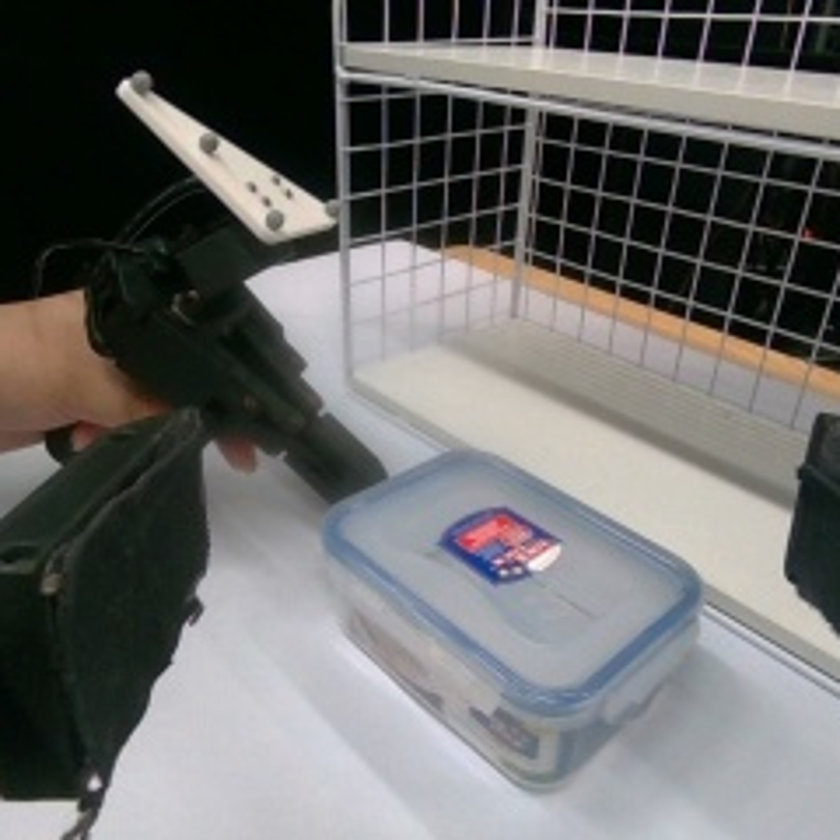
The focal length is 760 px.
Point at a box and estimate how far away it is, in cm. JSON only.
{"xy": [516, 593], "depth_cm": 25.5}
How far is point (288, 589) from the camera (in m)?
0.33
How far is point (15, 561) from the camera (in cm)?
6.3
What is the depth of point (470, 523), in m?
0.29
